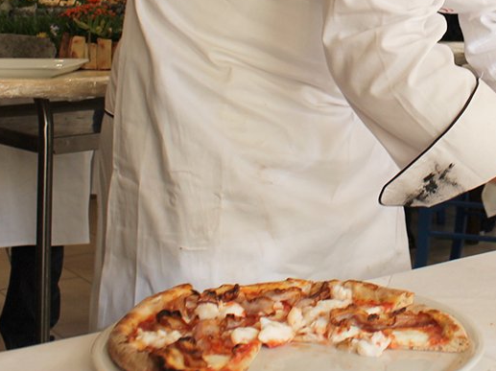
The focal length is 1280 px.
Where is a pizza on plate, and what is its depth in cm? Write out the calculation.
Location: (269, 320)
Endpoints: (106, 344), (452, 316)
Apparent size = √((452 − 106)² + (344 − 316)²) = 347 px
True size ≈ 30.7 cm
Depth = focal length × true size / apparent size = 1280 × 30.7 / 347 = 113.2 cm
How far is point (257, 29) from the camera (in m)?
1.463
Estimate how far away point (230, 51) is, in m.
1.460
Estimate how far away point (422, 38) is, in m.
1.279
